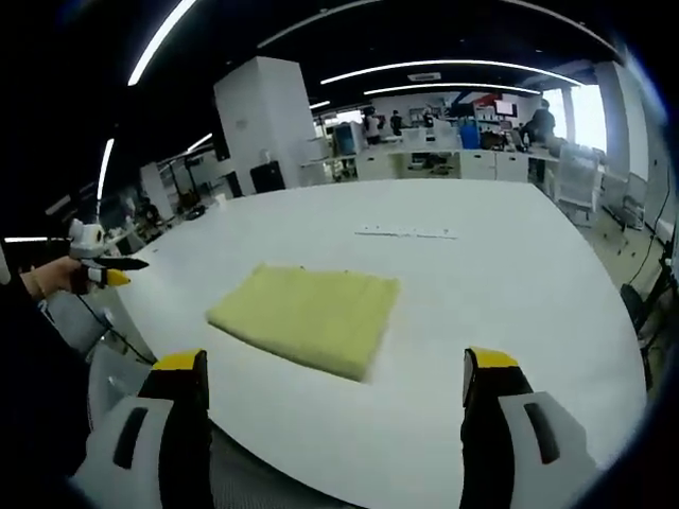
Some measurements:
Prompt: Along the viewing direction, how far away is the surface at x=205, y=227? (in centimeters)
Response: 115.4 cm

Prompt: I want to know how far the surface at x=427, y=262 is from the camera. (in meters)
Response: 0.455 m

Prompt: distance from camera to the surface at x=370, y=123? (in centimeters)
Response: 393.5 cm

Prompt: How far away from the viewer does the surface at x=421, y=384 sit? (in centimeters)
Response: 23.8 cm

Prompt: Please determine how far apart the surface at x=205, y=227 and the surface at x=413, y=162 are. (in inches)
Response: 172.0 in

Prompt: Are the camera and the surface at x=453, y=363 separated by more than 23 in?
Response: No

